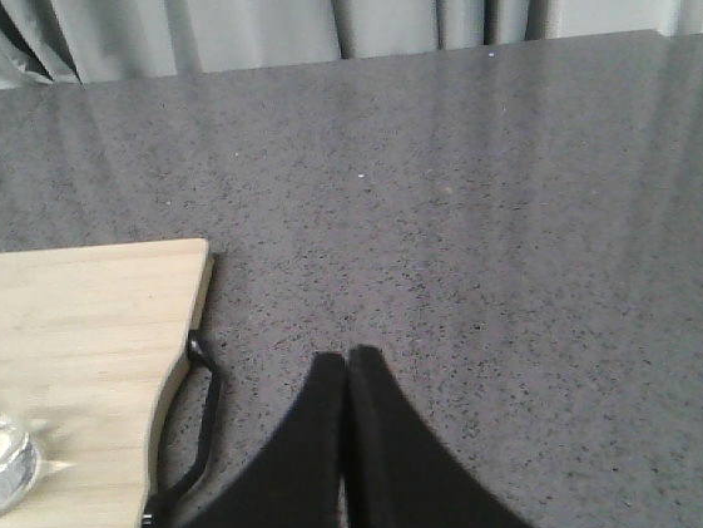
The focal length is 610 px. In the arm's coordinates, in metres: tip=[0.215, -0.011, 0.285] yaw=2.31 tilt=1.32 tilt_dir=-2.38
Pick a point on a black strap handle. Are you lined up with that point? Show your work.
Black strap handle: at (161, 504)
Going straight down, the gripper lands: below the image
Offset right in the image: about -0.100 m
Offset up in the image: about 0.075 m
Image right, in the arm's axes = (cos(yaw), sin(yaw)) = (cos(2.31), sin(2.31)) = (-0.674, 0.739)
Image up, in the arm's axes = (-sin(yaw), cos(yaw)) = (-0.739, -0.674)
Move = offset right * image right + offset up * image up = -0.100 * (-0.674, 0.739) + 0.075 * (-0.739, -0.674) = (0.012, -0.124) m
New position = tip + move = (0.215, -0.011) + (0.012, -0.124) = (0.227, -0.135) m
Distance to move = sqrt(0.012^2 + (-0.124)^2) = 0.125 m
Lined up (within 0.02 m)? 0.125 >= 0.02, so no
